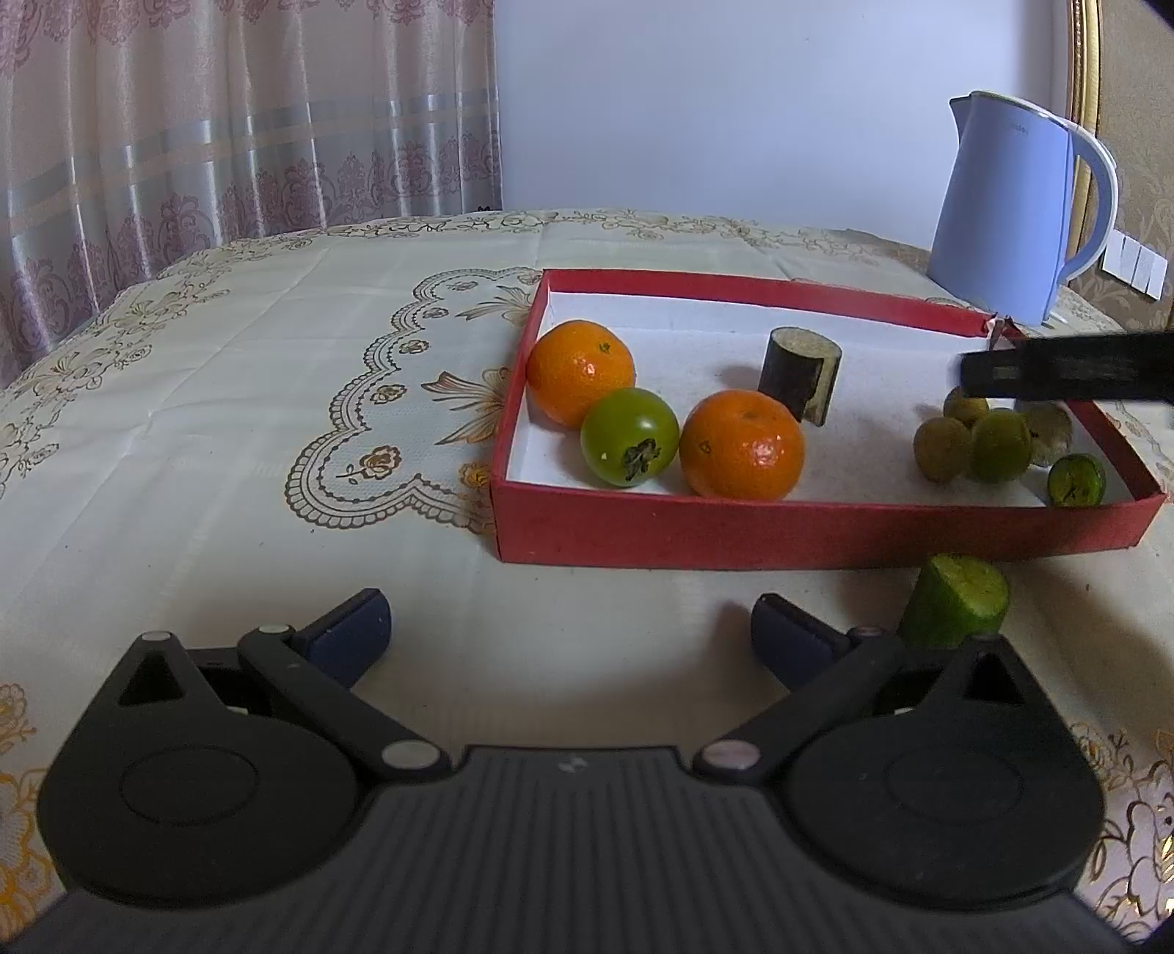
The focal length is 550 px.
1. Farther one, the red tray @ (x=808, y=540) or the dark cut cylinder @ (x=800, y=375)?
The dark cut cylinder
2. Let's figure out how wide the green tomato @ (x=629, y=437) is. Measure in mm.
Approximately 34mm
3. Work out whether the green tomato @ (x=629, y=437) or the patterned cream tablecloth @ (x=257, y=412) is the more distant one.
The patterned cream tablecloth
